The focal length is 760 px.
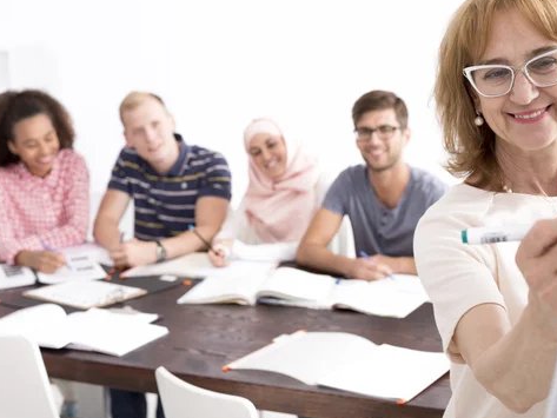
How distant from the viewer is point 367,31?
466 cm

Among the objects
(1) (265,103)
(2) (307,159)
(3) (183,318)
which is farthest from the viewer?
(1) (265,103)

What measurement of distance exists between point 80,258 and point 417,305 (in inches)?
51.0

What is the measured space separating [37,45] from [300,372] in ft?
13.8

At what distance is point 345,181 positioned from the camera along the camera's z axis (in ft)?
9.32

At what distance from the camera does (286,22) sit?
4893 mm

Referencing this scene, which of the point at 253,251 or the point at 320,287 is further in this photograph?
the point at 253,251

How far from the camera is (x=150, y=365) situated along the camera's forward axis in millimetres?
1789

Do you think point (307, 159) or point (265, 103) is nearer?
point (307, 159)

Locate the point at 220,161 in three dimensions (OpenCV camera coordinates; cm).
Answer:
(-23, -19, 310)

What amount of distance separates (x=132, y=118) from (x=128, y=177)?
0.31 metres

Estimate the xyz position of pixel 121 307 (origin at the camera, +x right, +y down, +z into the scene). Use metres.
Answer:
(-0.46, 0.29, 2.25)

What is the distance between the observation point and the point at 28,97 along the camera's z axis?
3.18m

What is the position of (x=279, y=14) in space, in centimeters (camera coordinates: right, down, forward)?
(1, -125, 491)

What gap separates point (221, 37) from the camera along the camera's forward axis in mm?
5115

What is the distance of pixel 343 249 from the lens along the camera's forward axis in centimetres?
310

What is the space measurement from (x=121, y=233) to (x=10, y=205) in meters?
0.46

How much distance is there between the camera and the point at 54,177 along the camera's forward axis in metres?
3.18

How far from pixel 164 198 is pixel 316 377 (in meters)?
1.65

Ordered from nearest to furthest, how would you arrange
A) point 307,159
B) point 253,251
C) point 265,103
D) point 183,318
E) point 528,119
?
point 528,119 < point 183,318 < point 253,251 < point 307,159 < point 265,103

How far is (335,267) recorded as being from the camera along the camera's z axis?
8.21ft

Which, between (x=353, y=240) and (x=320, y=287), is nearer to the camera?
(x=320, y=287)

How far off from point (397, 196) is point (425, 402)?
1351 millimetres
